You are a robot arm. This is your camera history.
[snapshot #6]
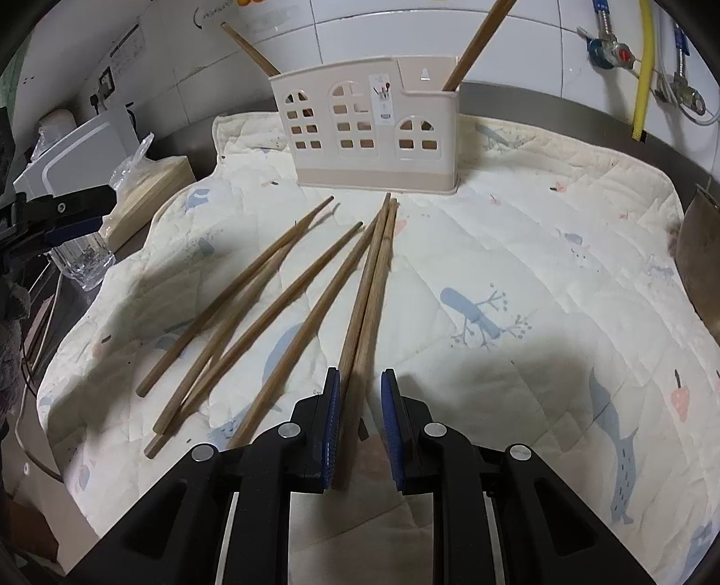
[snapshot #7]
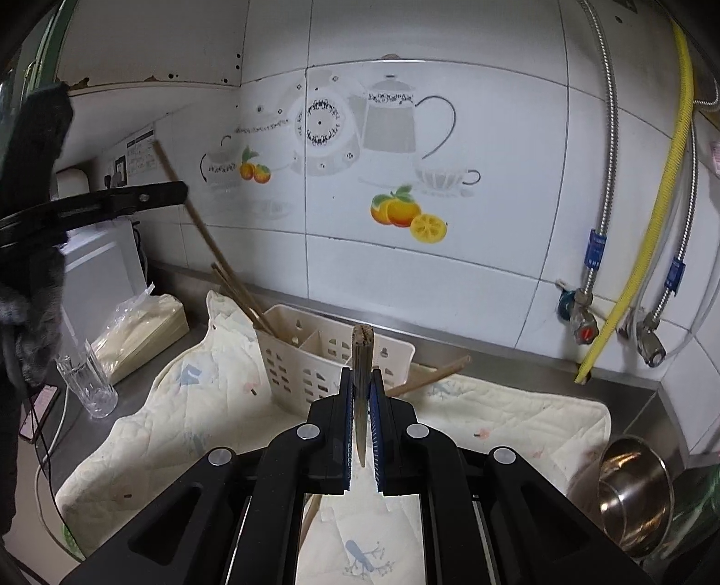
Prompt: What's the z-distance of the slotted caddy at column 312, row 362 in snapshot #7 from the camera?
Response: 298 millimetres

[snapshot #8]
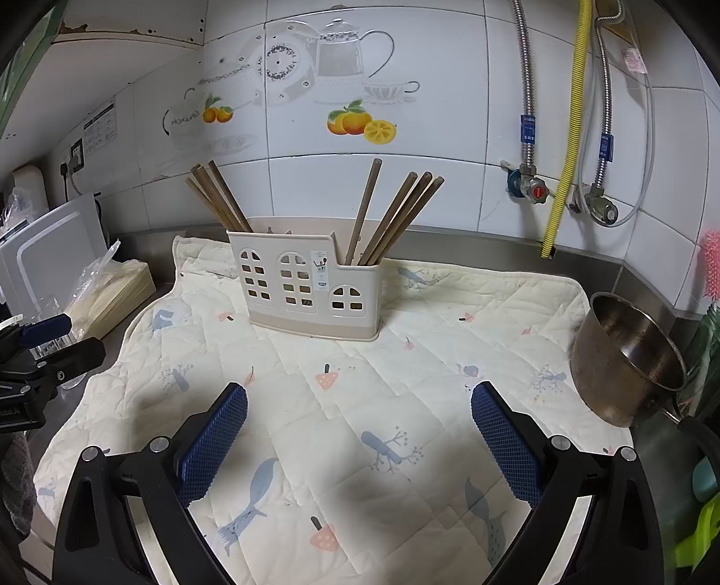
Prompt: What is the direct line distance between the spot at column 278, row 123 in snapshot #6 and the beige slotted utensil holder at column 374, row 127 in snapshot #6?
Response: 198 millimetres

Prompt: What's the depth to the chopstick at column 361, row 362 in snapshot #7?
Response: 109 millimetres

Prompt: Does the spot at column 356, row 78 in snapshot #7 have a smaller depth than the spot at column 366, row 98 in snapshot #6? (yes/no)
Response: no

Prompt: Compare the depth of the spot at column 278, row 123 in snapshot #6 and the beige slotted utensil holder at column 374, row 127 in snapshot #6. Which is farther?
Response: the spot at column 278, row 123 in snapshot #6

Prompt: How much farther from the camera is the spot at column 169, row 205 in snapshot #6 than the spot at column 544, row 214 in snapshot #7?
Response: 64 millimetres

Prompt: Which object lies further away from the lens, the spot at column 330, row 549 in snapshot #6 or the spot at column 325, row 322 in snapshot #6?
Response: the spot at column 325, row 322 in snapshot #6

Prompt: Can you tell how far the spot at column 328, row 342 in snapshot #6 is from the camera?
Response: 161 millimetres

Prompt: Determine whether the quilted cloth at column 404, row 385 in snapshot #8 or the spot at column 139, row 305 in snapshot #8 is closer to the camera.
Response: the quilted cloth at column 404, row 385 in snapshot #8

